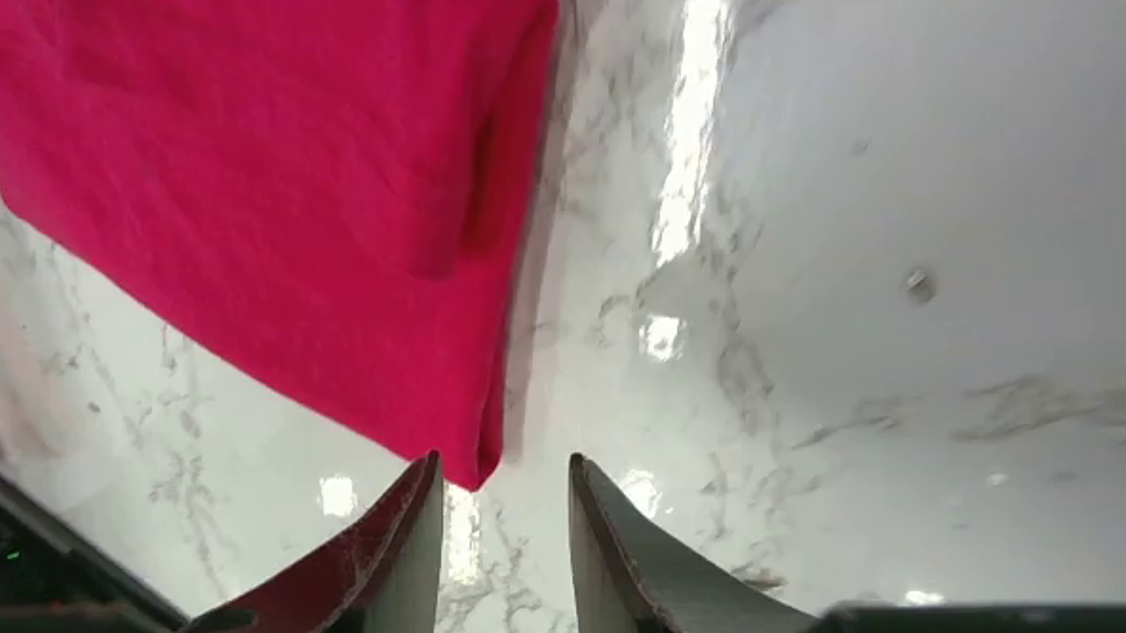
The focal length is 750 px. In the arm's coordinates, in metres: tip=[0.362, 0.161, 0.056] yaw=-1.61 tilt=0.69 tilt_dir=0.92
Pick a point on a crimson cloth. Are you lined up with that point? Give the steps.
Crimson cloth: pixel (271, 118)
Going straight down, the gripper lands at: (605, 386)
Error right in the picture ≈ -0.085 m
Error up in the picture ≈ 0.058 m
Picture right, in the arm's axes = (cos(yaw), sin(yaw)) = (cos(-1.61), sin(-1.61)) = (-0.039, -0.999)
Picture up, in the arm's axes = (-sin(yaw), cos(yaw)) = (0.999, -0.039)
Move = error right * picture right + error up * picture up = -0.085 * (-0.039, -0.999) + 0.058 * (0.999, -0.039) = (0.061, 0.083) m
Goal = tip + move = (0.362, 0.161) + (0.061, 0.083) = (0.423, 0.244) m
Distance to move = sqrt(0.061^2 + 0.083^2) = 0.103 m
Lined up (within 0.02 m)? 0.103 >= 0.02, so no
